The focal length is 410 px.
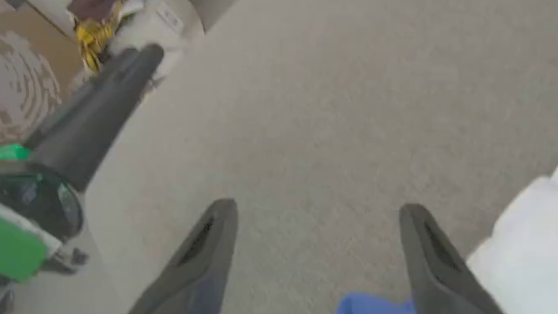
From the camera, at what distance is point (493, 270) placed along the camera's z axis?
16.6 centimetres

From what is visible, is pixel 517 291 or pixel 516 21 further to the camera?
pixel 516 21

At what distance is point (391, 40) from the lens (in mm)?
300

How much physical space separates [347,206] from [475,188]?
2.77 inches

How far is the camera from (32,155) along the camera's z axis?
20.1 cm

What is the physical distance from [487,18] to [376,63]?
7.5 centimetres

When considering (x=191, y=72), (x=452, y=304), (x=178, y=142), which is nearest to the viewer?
(x=452, y=304)

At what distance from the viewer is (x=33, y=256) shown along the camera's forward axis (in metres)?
0.182

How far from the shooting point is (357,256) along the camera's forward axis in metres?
0.215

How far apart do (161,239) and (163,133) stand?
0.138 metres

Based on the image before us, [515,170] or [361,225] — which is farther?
[361,225]

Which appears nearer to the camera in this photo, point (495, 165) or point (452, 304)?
point (452, 304)

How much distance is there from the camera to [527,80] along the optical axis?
0.700 ft

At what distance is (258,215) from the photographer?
0.900ft

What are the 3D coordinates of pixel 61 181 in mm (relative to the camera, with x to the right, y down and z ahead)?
(-103, 12, 201)

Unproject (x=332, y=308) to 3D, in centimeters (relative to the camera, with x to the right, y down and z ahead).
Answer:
(2.8, 7.8, 20.7)

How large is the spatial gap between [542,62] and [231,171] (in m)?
0.215

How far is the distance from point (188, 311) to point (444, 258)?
5.5 cm

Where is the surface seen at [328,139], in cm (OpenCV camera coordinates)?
(3.4, -1.1, 27.7)

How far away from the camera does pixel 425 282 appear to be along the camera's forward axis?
84 mm

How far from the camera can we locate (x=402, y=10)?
1.028 ft

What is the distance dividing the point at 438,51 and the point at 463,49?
16 mm

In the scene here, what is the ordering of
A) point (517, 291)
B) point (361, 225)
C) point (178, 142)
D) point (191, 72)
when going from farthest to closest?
point (191, 72)
point (178, 142)
point (361, 225)
point (517, 291)
